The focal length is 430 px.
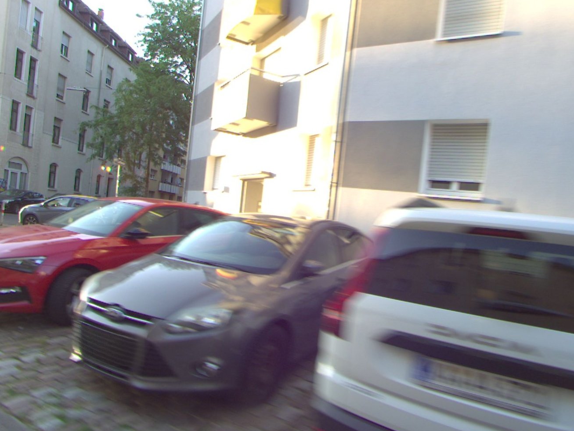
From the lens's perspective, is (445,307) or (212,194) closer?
(445,307)

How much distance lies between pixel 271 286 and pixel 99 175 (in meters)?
43.6

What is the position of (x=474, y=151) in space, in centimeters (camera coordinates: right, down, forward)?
(343, -112, 794)

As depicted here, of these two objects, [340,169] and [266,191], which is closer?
[340,169]

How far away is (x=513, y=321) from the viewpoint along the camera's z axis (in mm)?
3291

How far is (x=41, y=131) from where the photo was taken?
33832 millimetres

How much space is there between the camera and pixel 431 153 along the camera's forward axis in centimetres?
832

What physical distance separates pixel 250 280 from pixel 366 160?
5.59 meters

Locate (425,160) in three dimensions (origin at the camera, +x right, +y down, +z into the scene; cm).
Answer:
(262, -100, 823)

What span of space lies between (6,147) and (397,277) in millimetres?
34603

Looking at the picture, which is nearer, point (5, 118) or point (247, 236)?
point (247, 236)

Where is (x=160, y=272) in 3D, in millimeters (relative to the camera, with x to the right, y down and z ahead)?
(-1108, 479, 3775)

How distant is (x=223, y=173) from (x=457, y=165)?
993 centimetres

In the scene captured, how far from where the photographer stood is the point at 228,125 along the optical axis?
12.3 metres

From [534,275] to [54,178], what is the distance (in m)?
40.3

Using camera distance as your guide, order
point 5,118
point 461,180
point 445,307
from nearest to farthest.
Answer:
1. point 445,307
2. point 461,180
3. point 5,118

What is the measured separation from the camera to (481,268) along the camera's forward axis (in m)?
1.98

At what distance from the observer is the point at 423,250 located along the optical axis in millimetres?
2040

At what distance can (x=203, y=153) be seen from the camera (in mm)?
17633

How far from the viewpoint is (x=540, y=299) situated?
187 cm

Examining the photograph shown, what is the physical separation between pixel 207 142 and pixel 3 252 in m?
13.0

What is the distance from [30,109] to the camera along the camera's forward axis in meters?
32.3

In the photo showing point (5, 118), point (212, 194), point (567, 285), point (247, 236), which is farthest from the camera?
point (5, 118)
